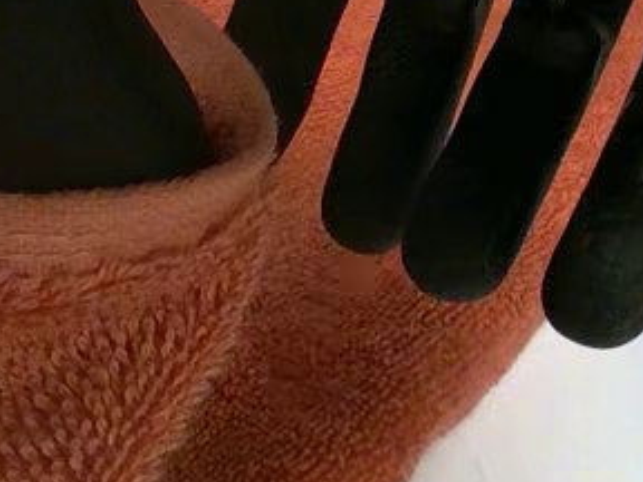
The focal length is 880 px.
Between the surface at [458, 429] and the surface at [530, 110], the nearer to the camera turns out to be the surface at [530, 110].
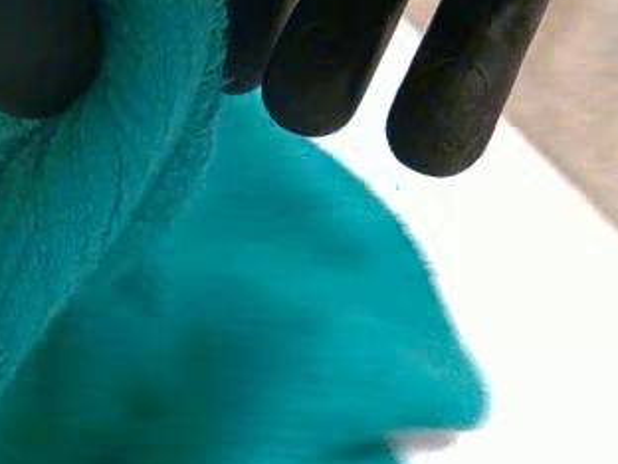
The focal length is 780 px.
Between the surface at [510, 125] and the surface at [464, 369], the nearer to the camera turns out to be the surface at [464, 369].
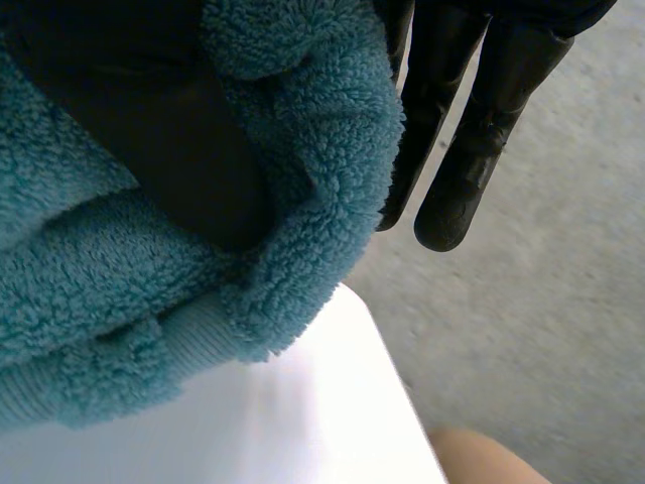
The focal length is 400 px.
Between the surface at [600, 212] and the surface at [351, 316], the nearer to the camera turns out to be the surface at [351, 316].
